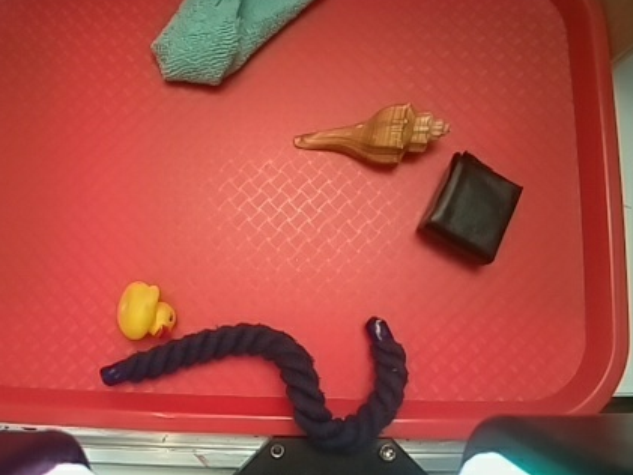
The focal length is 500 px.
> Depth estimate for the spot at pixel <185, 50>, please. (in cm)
29.6
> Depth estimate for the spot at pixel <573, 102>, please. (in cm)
32.1
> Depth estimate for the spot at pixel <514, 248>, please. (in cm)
30.0
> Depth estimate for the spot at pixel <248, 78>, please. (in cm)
30.9
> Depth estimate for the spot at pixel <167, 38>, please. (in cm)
29.9
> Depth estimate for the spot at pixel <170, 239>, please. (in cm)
28.5
